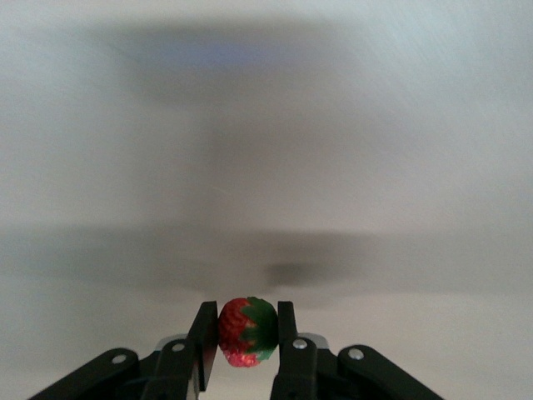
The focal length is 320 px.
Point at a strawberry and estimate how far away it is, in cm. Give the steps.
Position in the image: (247, 332)
Edges: (248, 297), (248, 367)
Apparent span = 367 − 297 = 70 px
True span ≈ 3.0 cm
Depth = focal length × true span ÷ apparent span = 320 × 3.0 ÷ 70 = 13.7 cm
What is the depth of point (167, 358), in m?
0.110
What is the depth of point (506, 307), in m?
0.182
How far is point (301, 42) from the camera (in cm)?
13.6
